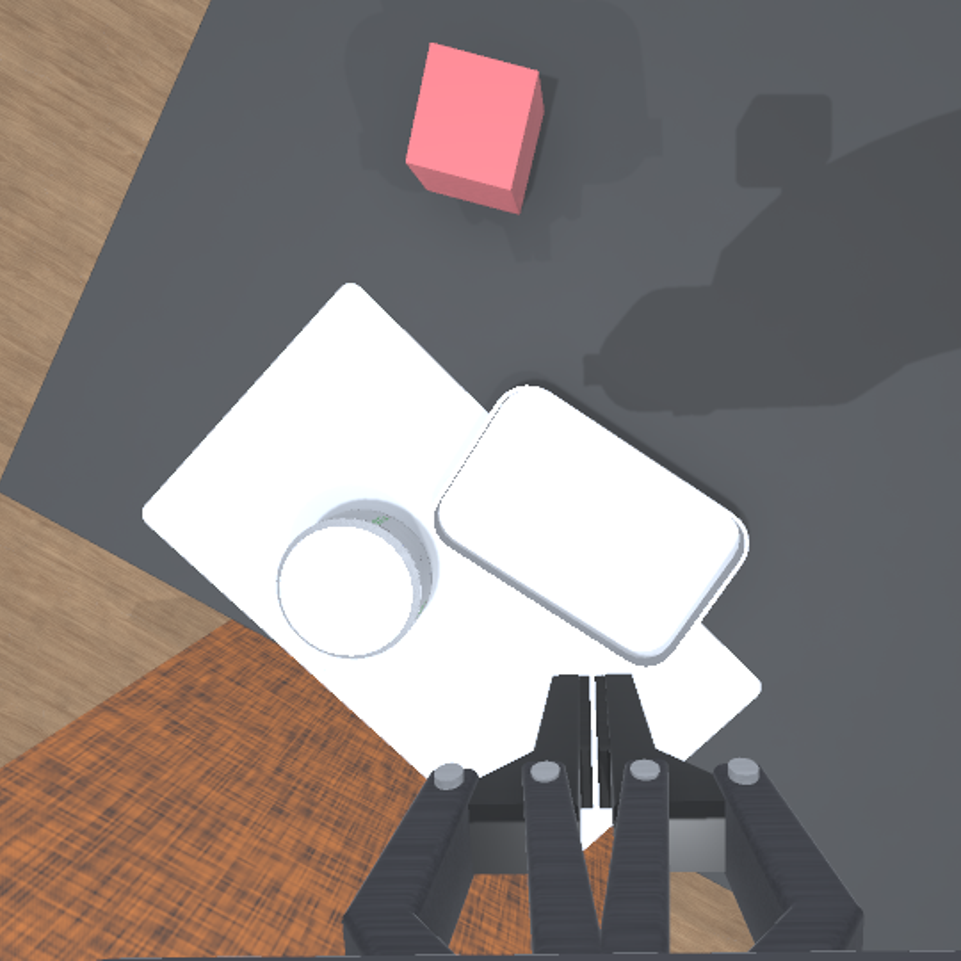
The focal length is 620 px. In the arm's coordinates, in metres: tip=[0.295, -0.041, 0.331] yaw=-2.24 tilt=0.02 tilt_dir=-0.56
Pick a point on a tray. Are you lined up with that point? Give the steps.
Tray: at (588, 529)
Going straight down, the gripper lands at: (587, 501)
Error right in the image ≈ 0.000 m
Error up in the image ≈ -0.018 m
Image right, in the arm's axes = (cos(yaw), sin(yaw)) = (cos(-2.24), sin(-2.24)) = (-0.620, -0.784)
Image up, in the arm's axes = (-sin(yaw), cos(yaw)) = (0.784, -0.620)
Move = error right * image right + error up * image up = 0.000 * (-0.620, -0.784) + (-0.018) * (0.784, -0.620) = (-0.014, 0.011) m
Goal = tip + move = (0.295, -0.041) + (-0.014, 0.011) = (0.281, -0.030) m
Length of the move = sqrt((-0.014)^2 + 0.011^2) = 0.018 m
Lined up (within 0.02 m)? 0.018 < 0.02, so yes
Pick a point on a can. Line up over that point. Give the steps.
Can: at (355, 582)
Going straight down, the gripper lands at: (587, 501)
Error right in the image ≈ -0.134 m
Error up in the image ≈ -0.038 m
Image right, in the arm's axes = (cos(yaw), sin(yaw)) = (cos(-2.24), sin(-2.24)) = (-0.620, -0.784)
Image up, in the arm's axes = (-sin(yaw), cos(yaw)) = (0.784, -0.620)
Move = error right * image right + error up * image up = -0.134 * (-0.620, -0.784) + (-0.038) * (0.784, -0.620) = (0.053, 0.129) m
Goal = tip + move = (0.295, -0.041) + (0.053, 0.129) = (0.348, 0.088) m
Length of the move = sqrt(0.053^2 + 0.129^2) = 0.139 m
Lined up already (within 0.02 m)? 0.139 >= 0.02, so no
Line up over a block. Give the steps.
Block: at (476, 129)
Going straight down, the gripper lands at: (587, 501)
Error right in the image ≈ -0.051 m
Error up in the image ≈ 0.198 m
Image right, in the arm's axes = (cos(yaw), sin(yaw)) = (cos(-2.24), sin(-2.24)) = (-0.620, -0.784)
Image up, in the arm's axes = (-sin(yaw), cos(yaw)) = (0.784, -0.620)
Move = error right * image right + error up * image up = -0.051 * (-0.620, -0.784) + 0.198 * (0.784, -0.620) = (0.187, -0.083) m
Goal = tip + move = (0.295, -0.041) + (0.187, -0.083) = (0.482, -0.124) m
Length of the move = sqrt(0.187^2 + (-0.083)^2) = 0.205 m
Lined up already (within 0.02 m)? 0.205 >= 0.02, so no
